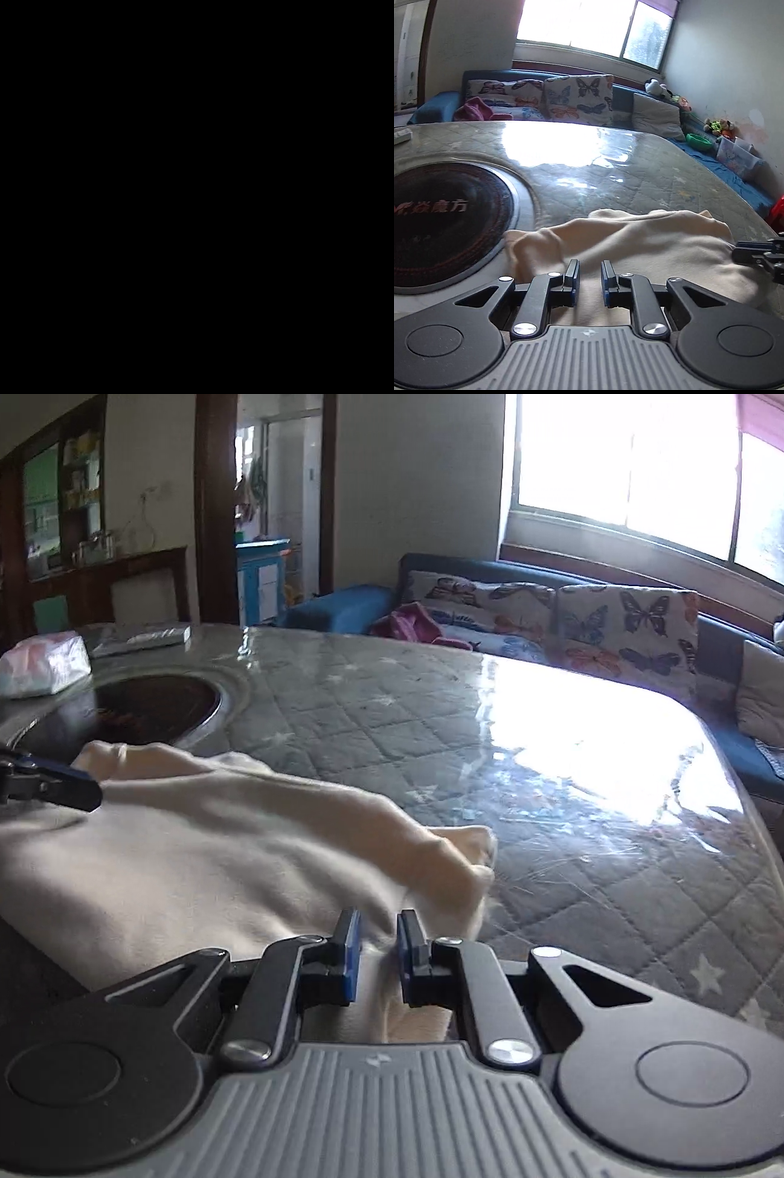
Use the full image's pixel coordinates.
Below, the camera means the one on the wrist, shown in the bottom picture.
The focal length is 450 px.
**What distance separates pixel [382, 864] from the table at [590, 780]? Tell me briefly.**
20.5 cm or so.

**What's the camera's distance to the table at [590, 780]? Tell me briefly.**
Close to 31.2 cm.

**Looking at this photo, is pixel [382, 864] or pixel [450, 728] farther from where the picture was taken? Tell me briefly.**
Pixel [450, 728] is further.

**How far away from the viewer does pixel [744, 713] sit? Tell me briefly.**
It's roughly 139.7 cm from the lens.

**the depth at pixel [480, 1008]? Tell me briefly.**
About 6.5 cm.

